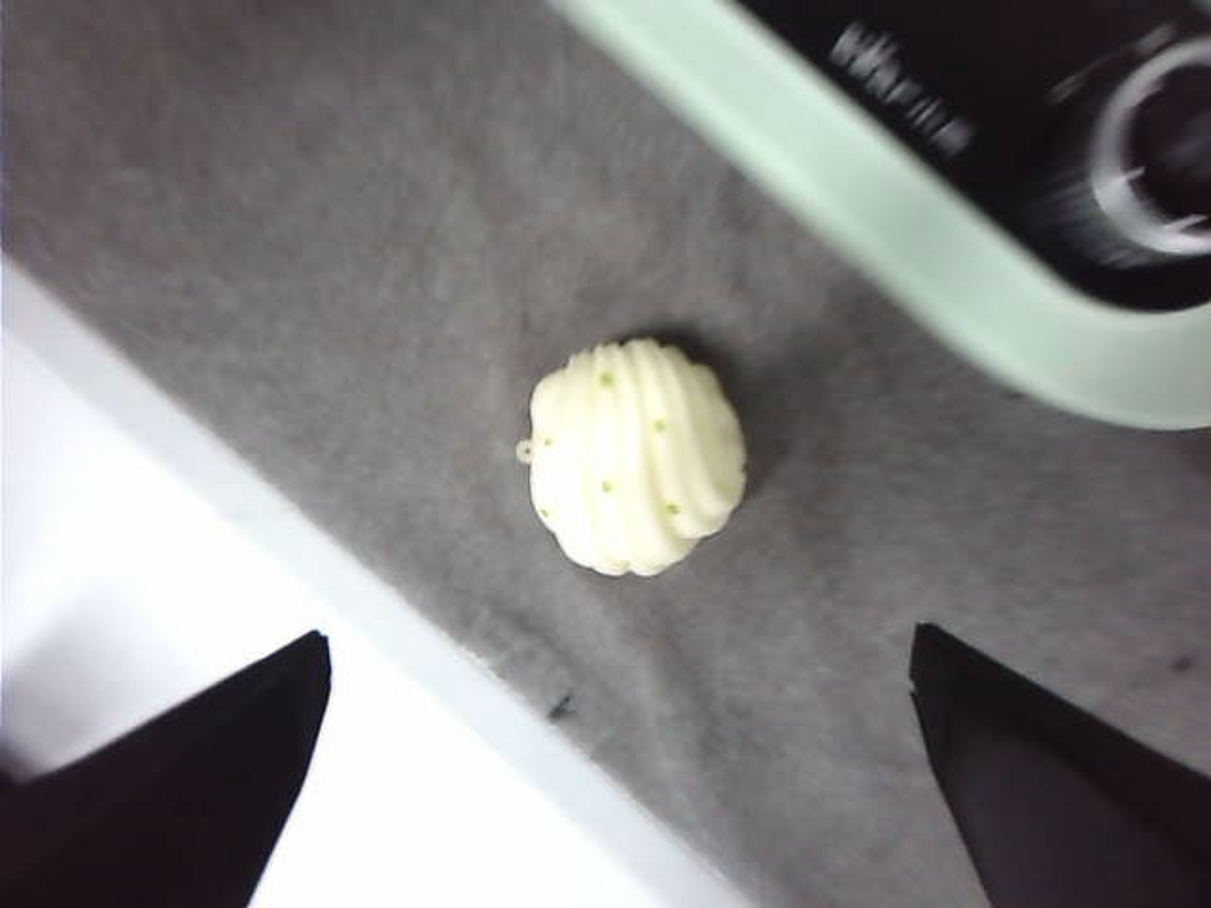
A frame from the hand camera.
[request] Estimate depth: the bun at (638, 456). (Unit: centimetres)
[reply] 19.7 cm
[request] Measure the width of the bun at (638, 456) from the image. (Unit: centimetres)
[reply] 5.4 cm
